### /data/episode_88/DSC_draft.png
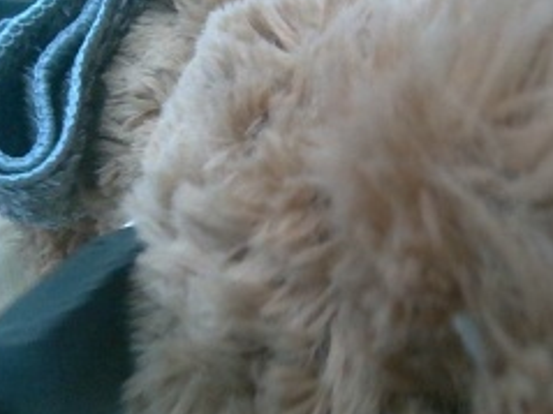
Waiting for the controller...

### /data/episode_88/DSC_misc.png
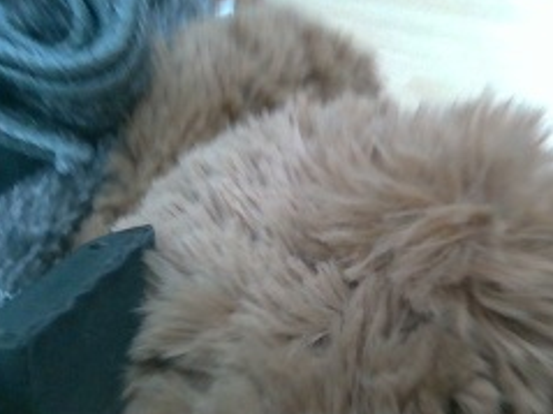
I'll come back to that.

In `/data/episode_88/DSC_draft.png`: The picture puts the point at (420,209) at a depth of 0.06 metres.
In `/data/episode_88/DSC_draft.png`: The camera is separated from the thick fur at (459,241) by 0.06 metres.
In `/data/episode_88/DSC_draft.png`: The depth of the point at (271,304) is 0.07 metres.
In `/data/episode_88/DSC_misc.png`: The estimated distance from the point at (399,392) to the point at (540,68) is 0.33 metres.
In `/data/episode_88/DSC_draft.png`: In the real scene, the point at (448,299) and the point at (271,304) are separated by 0.02 metres, point to point.
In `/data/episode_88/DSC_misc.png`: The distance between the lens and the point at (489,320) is 0.06 metres.
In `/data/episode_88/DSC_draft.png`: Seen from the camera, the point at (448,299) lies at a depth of 0.06 metres.
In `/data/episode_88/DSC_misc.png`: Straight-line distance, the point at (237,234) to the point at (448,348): 0.04 metres.
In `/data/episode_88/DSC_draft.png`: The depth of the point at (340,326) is 0.06 metres.
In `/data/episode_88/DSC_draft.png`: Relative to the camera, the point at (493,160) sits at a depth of 0.06 metres.
